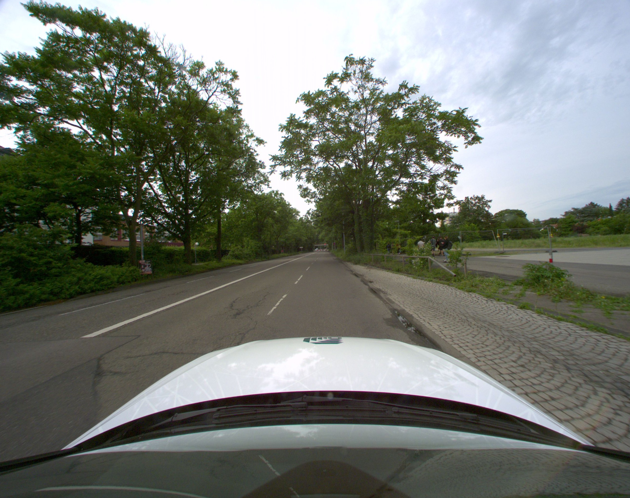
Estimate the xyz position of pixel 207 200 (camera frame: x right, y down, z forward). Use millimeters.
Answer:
(-9995, -4173, 21013)

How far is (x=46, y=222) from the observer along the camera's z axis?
1896 centimetres

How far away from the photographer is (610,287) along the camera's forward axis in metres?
5.67

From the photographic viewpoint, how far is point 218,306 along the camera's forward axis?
641 centimetres

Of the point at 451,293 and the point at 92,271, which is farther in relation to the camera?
the point at 92,271

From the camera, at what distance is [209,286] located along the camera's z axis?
1010cm

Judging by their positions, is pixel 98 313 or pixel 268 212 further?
pixel 268 212

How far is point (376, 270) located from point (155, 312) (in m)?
10.9

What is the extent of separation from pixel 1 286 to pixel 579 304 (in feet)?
53.6

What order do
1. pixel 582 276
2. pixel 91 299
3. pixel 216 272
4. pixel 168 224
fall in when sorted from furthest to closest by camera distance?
pixel 168 224 > pixel 216 272 > pixel 91 299 > pixel 582 276

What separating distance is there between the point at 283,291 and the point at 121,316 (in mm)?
4422

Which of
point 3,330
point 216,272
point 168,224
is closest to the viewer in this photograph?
point 3,330

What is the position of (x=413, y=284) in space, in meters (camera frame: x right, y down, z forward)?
(3.38, 1.30, 8.52)

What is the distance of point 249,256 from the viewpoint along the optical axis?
35.0 metres

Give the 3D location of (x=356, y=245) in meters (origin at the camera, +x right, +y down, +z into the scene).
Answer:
(3.64, -0.19, 22.90)

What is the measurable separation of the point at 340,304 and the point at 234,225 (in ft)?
135

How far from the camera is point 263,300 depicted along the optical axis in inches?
270

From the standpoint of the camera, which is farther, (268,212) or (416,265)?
(268,212)

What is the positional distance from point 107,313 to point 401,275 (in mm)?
10720

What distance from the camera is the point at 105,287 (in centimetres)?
1106

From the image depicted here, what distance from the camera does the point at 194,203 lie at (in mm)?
19066

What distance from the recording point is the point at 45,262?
941 centimetres

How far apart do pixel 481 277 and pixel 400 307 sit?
3997 millimetres
